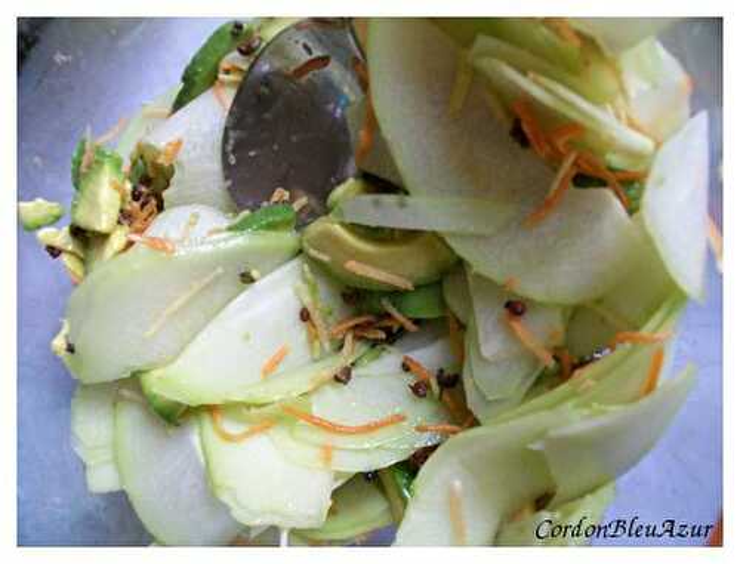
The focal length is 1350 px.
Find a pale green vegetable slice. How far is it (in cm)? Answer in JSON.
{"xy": [532, 465], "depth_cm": 39.9}
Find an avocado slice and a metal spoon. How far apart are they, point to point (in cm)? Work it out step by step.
Avocado slice: at (378, 253), depth ≈ 41.5 cm
Metal spoon: at (295, 116), depth ≈ 44.7 cm
Offset in the image plane ≈ 5.4 cm
Depth offset = 44.7 - 41.5 = 3.2 cm
Distance = √(offset in the image plane² + depth offset²) = √(5.4² + 3.2²) = 6.3 cm
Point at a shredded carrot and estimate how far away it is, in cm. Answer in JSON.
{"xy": [344, 427], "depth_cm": 42.4}
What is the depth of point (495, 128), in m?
0.39
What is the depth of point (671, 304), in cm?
38.0
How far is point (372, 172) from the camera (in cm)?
42.3
